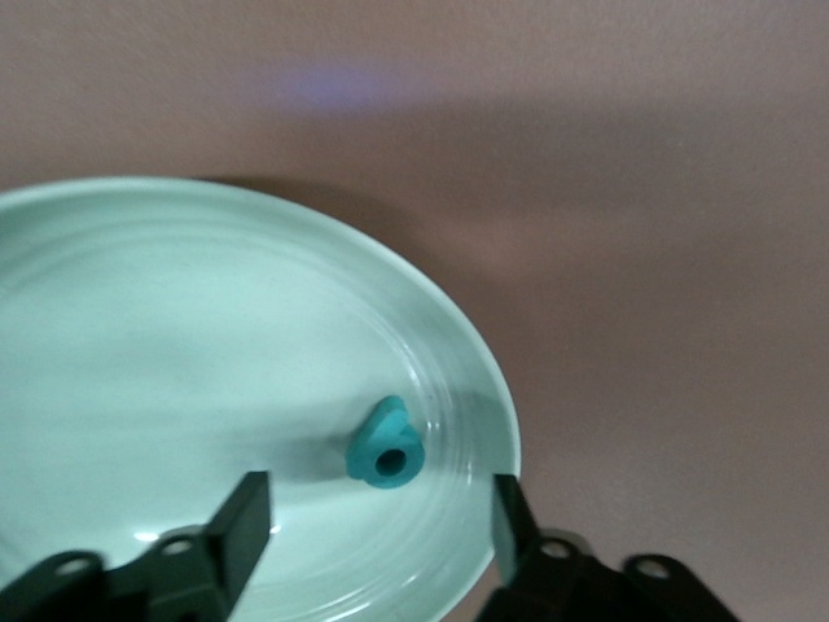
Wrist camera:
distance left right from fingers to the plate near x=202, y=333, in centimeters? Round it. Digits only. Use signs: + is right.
-5
